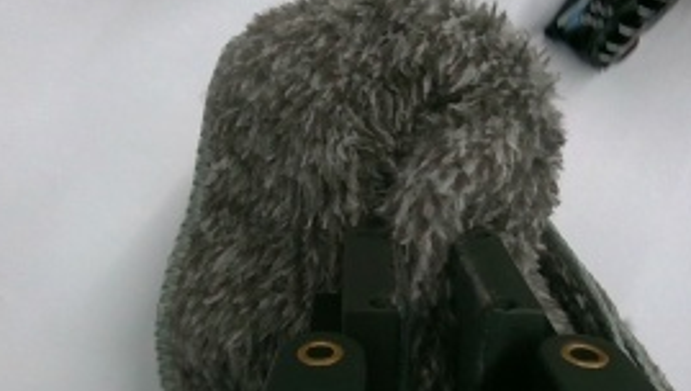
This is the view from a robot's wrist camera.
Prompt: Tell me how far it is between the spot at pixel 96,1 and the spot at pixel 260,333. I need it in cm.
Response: 20.9 centimeters

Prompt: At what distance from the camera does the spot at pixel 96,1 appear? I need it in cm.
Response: 25.0 centimeters

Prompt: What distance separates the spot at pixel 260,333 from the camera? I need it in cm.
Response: 9.8 centimeters

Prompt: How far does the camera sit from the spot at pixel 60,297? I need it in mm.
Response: 196 millimeters

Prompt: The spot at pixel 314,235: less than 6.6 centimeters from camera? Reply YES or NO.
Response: NO

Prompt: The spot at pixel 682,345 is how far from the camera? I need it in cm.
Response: 19.4 centimeters

